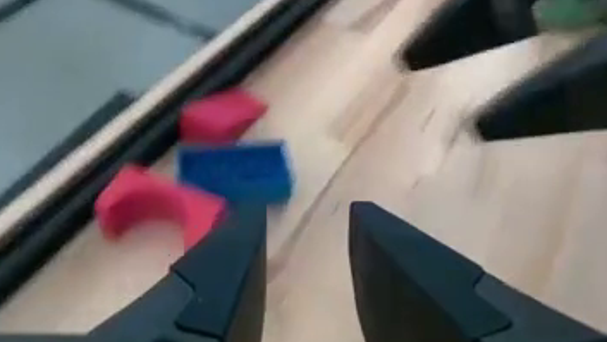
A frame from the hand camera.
Which sits closer to the camera, the point at (159, 140) or the point at (61, 57), in this frame?
point at (159, 140)

How far away from the viewer does the point at (298, 19) sit, in inches? Number only.
17.4

How far does the point at (184, 26) lie from the point of view of this shot, in inches? Number only.
71.5

Am I right that the point at (122, 117) is closer to the camera than the point at (140, 274), or not?
no

